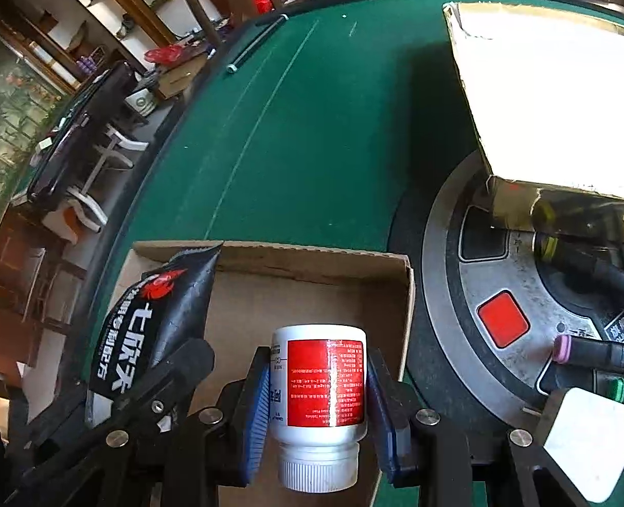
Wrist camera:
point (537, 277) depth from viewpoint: 5.3 inches
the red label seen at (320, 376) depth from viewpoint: 3.6 inches
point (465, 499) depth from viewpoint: 1.7 inches
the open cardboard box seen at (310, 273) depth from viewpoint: 6.9 inches
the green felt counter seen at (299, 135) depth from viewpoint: 9.9 inches
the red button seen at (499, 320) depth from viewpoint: 5.3 inches
